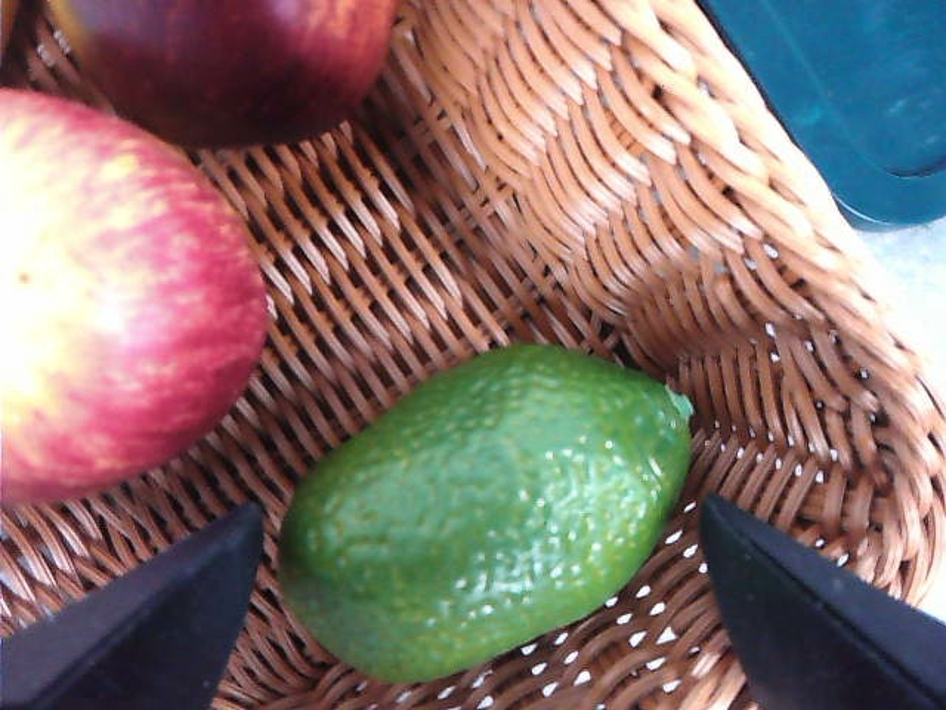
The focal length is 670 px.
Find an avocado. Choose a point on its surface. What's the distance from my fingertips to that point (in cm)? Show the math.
Where the fingertips would meet: pixel (489, 517), depth: about 12.3 cm
Avocado: pixel (488, 505), depth: about 11.5 cm
Forward = object depth - fingertip depth = 11.5 - 12.3 = -0.8 cm
Right of the fingertips: about 0.0 cm
Down from the fingertips: about -0.4 cm
Distance = sqrt(forward^2 + right^2 + down^2) = sqrt((-0.8)^2 + 0.0^2 + (-0.4)^2) = 0.9 cm
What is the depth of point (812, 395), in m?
0.126
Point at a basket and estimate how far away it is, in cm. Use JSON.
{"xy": [591, 194], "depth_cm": 13.8}
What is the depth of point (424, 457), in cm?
11.9
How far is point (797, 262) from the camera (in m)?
0.113
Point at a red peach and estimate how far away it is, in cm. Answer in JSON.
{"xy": [120, 296], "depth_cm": 10.9}
